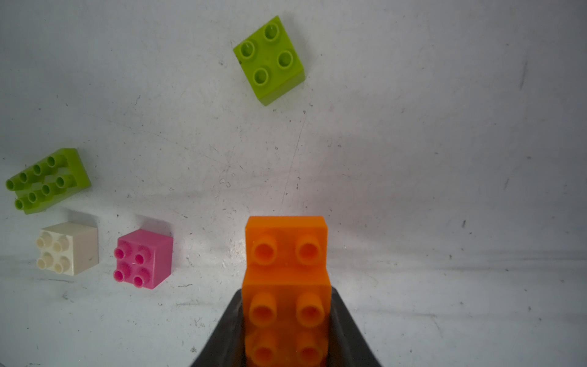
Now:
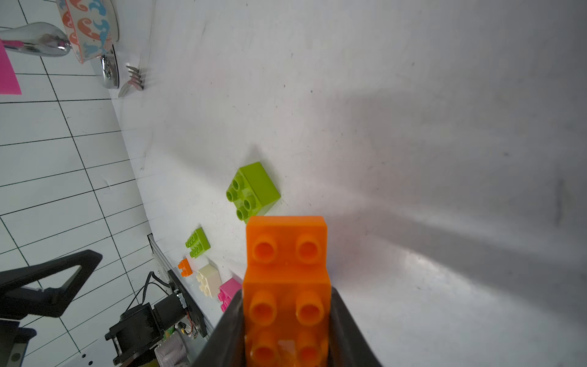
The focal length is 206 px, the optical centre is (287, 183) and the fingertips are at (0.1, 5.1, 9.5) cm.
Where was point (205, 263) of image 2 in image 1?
[58, 220]
